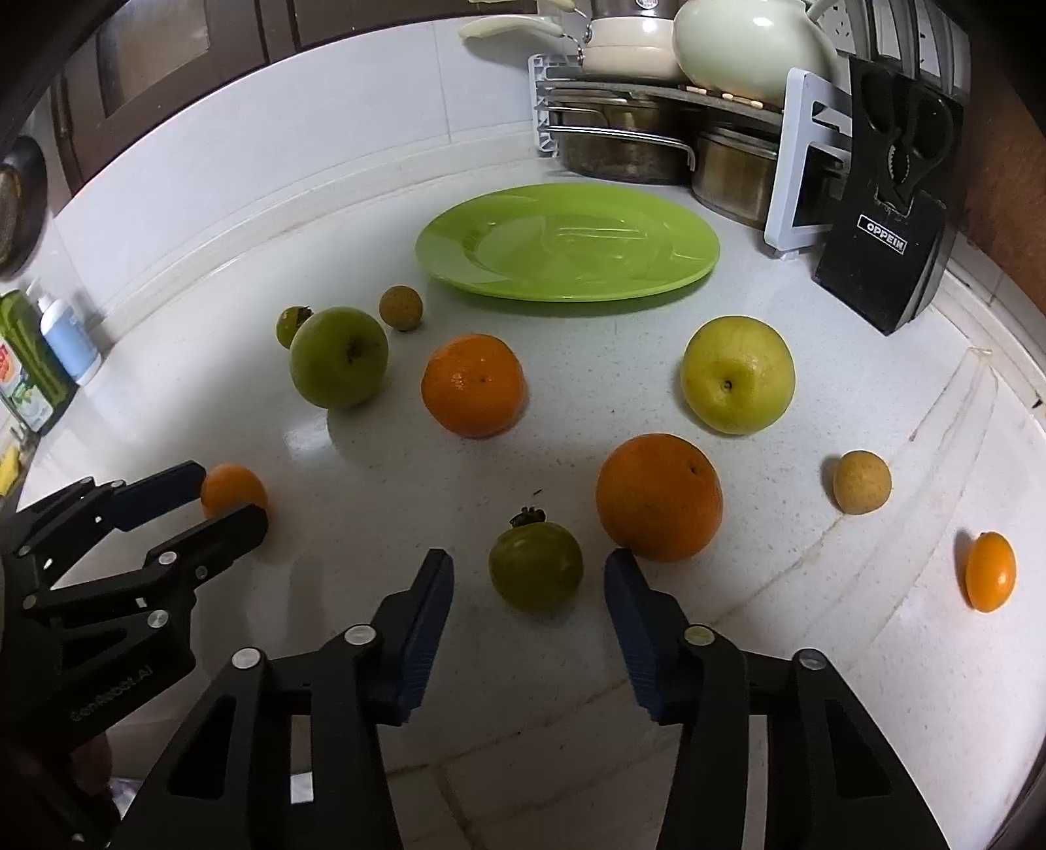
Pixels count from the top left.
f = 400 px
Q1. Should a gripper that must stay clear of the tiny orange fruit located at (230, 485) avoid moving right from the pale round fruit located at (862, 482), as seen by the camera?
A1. no

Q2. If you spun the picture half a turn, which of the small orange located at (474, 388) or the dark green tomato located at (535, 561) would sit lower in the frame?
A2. the small orange

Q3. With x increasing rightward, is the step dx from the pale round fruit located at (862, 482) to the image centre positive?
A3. no

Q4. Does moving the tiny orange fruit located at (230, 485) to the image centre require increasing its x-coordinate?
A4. yes

